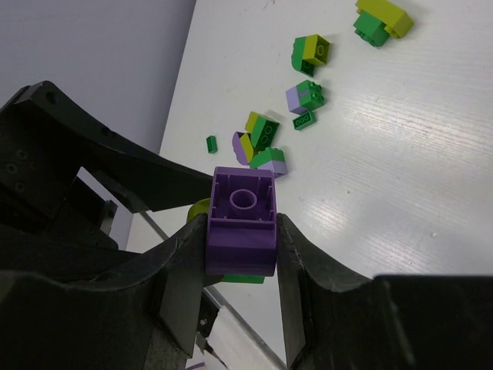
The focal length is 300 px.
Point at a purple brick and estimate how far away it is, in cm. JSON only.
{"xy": [240, 247], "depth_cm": 13.0}
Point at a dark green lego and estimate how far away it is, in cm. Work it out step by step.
Position in the image: (370, 28)
Edges: (356, 19), (386, 40)
Apparent span = √((386 − 356)² + (40 − 19)²) = 37 px
Physical span ≈ 4.3 cm
Depth = focal length × physical span / apparent span = 300 × 4.3 / 37 = 34.9 cm
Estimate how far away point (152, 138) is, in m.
0.768
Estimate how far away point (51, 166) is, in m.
0.164
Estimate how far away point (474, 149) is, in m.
0.298
